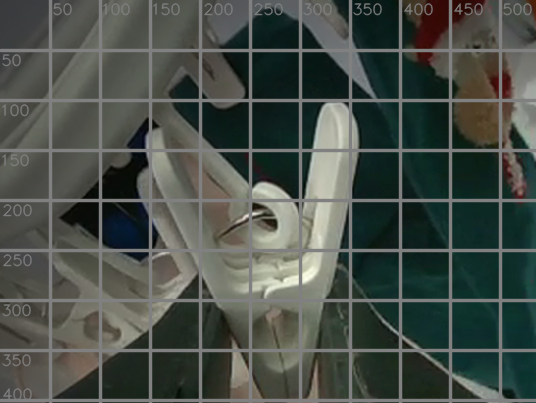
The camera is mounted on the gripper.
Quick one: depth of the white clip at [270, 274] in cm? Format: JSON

{"result_cm": 12.4}

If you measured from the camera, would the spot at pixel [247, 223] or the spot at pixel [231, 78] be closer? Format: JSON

{"result": "spot at pixel [247, 223]"}

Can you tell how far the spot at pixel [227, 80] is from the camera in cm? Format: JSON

{"result_cm": 28.4}

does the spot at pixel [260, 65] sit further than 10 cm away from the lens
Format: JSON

{"result": true}

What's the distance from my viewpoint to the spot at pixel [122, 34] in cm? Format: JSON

{"result_cm": 11.3}

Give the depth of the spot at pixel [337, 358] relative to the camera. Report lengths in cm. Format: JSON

{"result_cm": 10.7}

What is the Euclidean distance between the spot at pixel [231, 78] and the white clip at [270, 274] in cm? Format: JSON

{"result_cm": 17.1}

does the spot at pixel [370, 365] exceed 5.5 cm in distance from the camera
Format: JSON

{"result": true}

